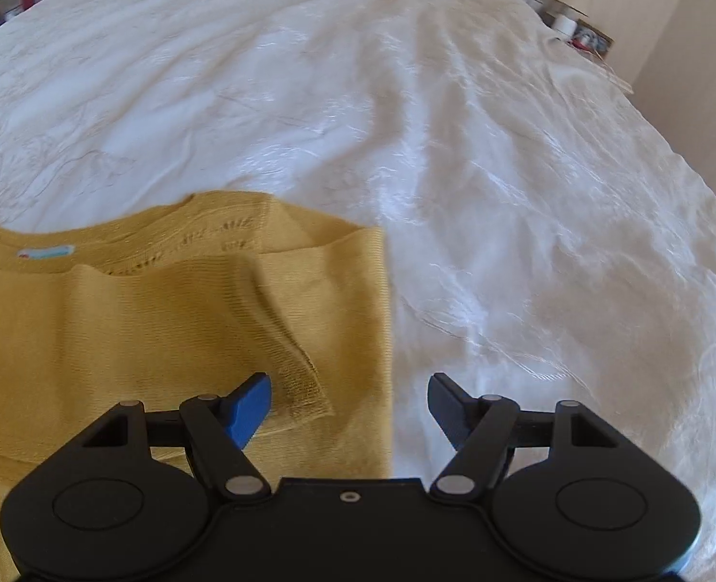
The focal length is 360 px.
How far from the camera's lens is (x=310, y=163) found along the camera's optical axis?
25.2 centimetres

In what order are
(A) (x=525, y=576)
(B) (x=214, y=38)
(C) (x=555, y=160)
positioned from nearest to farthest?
1. (A) (x=525, y=576)
2. (C) (x=555, y=160)
3. (B) (x=214, y=38)

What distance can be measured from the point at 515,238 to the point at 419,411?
0.150 m

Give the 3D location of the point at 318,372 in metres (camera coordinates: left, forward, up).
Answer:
(0.020, 0.172, -0.040)

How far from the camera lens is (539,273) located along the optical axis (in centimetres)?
23.4

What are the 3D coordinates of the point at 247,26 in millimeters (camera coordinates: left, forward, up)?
(157, 390, 381)

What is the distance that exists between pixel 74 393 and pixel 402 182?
25.7 cm

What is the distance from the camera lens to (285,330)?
17.7 centimetres

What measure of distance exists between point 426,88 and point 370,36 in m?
0.167

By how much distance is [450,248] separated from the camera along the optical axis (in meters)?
0.237

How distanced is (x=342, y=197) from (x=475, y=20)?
68.9 cm

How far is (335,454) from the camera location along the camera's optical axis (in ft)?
0.507

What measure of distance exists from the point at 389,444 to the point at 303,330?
7.3cm

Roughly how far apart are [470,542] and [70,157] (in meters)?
0.347

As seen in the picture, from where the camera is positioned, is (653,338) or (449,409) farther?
(653,338)

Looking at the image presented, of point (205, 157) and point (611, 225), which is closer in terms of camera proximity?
point (205, 157)

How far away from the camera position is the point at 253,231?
0.200 metres

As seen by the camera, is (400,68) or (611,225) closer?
(611,225)

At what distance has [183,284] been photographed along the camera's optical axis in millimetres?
172

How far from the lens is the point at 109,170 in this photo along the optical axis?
211mm

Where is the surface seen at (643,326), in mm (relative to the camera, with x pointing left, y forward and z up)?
(-204, 194, -24)

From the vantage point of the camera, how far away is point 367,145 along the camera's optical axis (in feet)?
0.910

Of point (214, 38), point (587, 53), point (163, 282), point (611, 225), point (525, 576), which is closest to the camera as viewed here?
point (525, 576)
